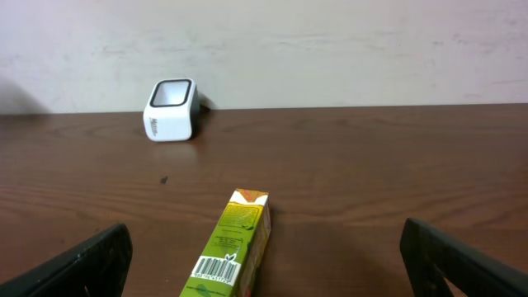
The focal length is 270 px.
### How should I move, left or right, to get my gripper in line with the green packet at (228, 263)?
left

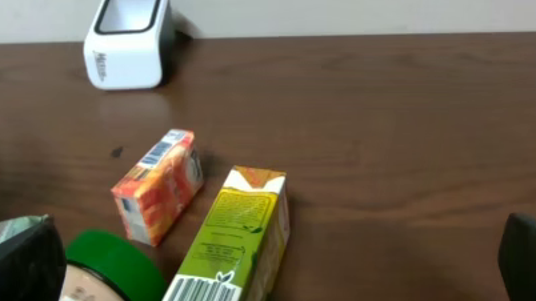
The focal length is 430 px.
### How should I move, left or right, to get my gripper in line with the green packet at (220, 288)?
left

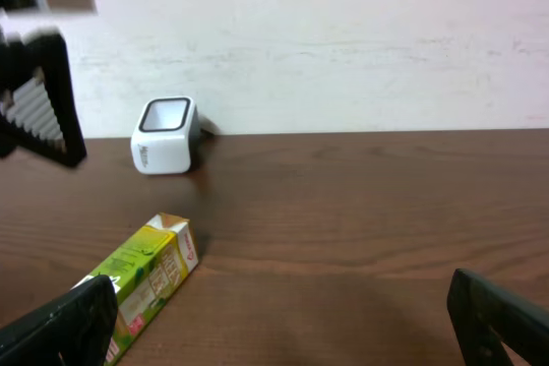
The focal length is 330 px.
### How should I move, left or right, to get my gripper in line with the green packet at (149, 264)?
left

